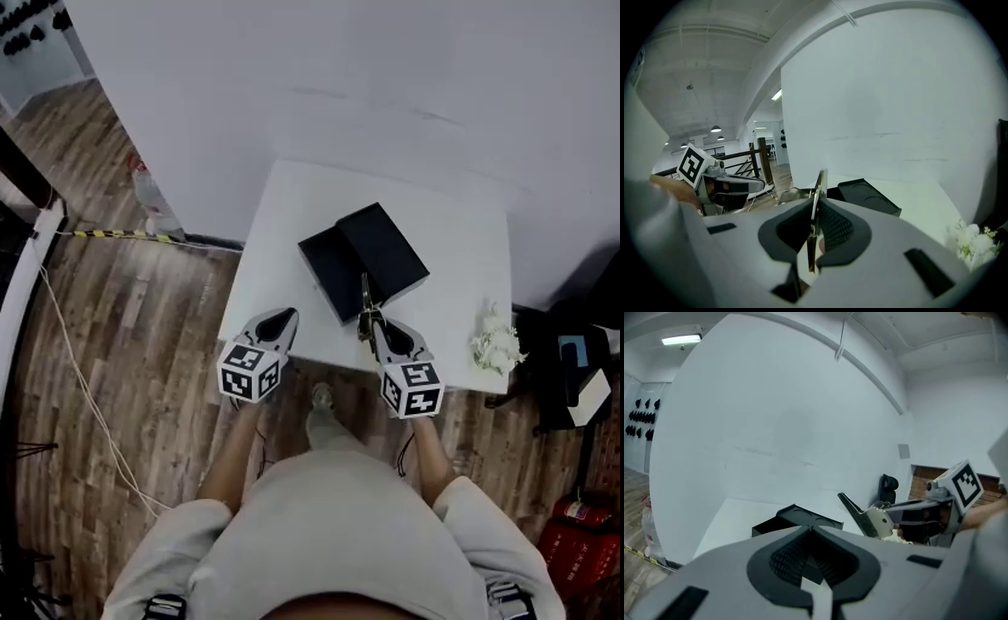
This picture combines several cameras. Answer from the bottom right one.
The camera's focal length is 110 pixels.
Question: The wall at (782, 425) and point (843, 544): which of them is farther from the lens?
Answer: The wall at (782, 425)

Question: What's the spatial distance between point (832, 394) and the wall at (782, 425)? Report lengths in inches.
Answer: 19 in

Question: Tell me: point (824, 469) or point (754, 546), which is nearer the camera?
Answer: Point (754, 546)

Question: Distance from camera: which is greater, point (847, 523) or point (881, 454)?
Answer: Point (881, 454)

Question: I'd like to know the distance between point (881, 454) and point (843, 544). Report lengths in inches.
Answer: 51 in

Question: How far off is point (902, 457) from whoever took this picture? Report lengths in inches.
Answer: 54 in

